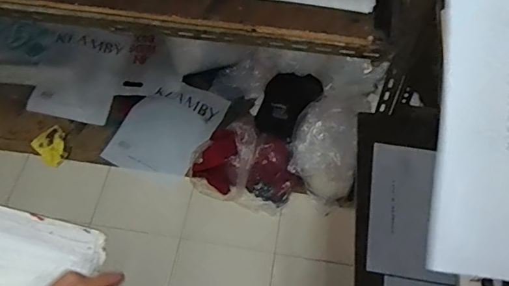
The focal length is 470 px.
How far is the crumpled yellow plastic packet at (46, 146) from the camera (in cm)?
166.5
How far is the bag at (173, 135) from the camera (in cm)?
165.5
